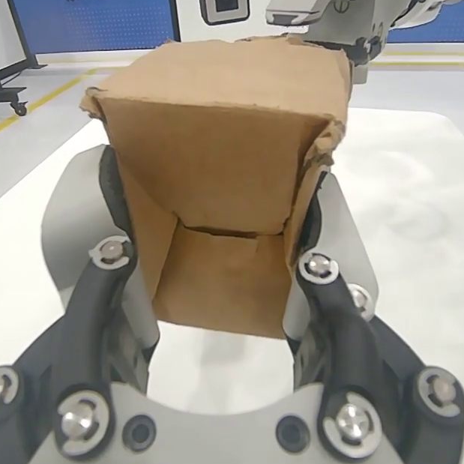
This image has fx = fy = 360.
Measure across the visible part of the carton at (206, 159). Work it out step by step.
Actual size ≈ 10.5 cm
Edge pixels: (183, 324), (224, 41)
Size in the image = √((224 − 183)² + (324 − 41)²) = 286 px
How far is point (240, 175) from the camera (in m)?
0.114
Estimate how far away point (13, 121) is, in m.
2.290
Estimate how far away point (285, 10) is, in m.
0.161
